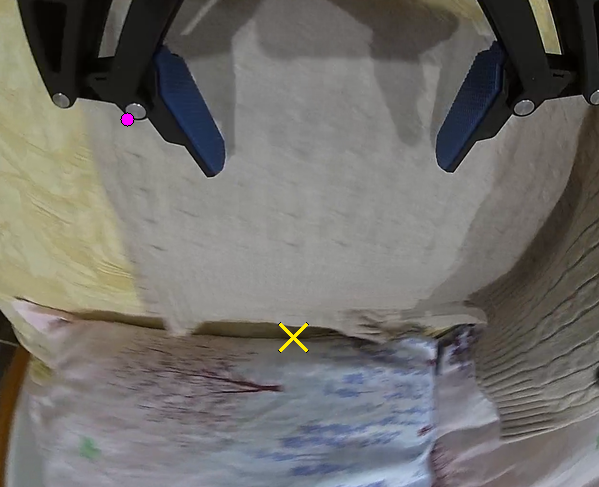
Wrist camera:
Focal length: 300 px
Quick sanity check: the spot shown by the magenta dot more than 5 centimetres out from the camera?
Yes

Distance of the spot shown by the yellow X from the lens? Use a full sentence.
The camera is separated from the spot shown by the yellow X by 24.5 centimetres.

